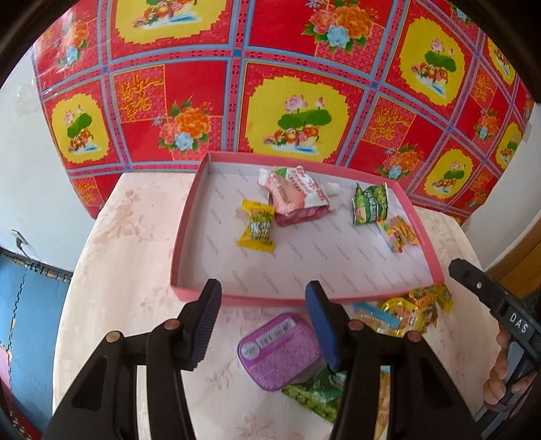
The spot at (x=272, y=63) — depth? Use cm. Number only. 15.3
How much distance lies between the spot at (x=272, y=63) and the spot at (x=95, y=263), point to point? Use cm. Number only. 26.4
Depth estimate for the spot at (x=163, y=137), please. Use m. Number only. 0.212
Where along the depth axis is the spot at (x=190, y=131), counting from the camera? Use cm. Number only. 21.1
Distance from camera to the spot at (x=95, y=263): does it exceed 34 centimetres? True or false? False.
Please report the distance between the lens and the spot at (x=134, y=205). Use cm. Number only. 20.7
